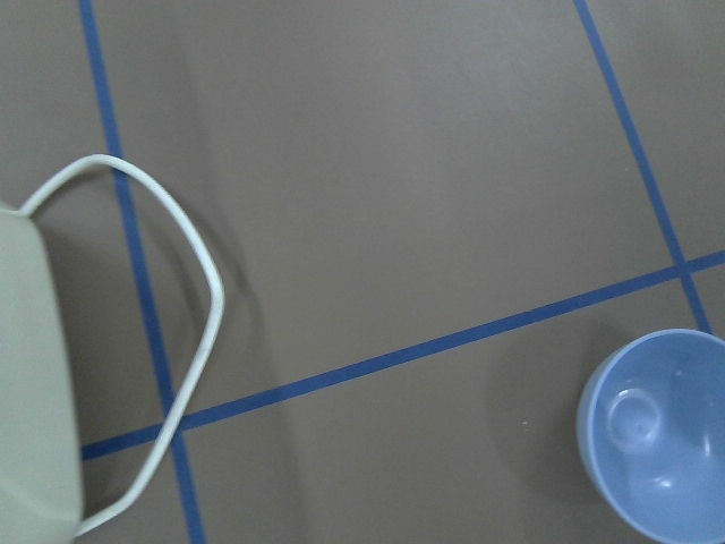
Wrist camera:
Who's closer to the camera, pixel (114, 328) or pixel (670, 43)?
pixel (114, 328)
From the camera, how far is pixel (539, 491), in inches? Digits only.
14.2
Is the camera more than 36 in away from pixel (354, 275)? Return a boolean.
false
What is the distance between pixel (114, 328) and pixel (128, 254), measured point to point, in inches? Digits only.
2.0
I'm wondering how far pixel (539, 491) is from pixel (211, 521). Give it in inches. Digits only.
8.7
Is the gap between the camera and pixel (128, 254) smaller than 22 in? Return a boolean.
true
